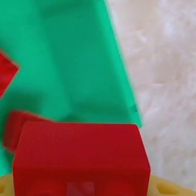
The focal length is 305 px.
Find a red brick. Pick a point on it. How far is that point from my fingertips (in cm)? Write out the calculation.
Where the fingertips would meet: pixel (80, 192), depth ≈ 9.4 cm
Red brick: pixel (79, 179), depth ≈ 6.7 cm
Ahead = object depth - fingertip depth = 6.7 - 9.4 = -2.7 cm
Right of the fingertips ≈ 0.0 cm
Down from the fingertips ≈ -1.3 cm
Total distance = √(ahead² + right² + down²) = √((-2.7)² + 0.0² + (-1.3)²) = 3.0 cm
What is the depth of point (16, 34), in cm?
25.7
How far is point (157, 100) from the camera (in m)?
0.369
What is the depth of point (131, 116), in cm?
23.4
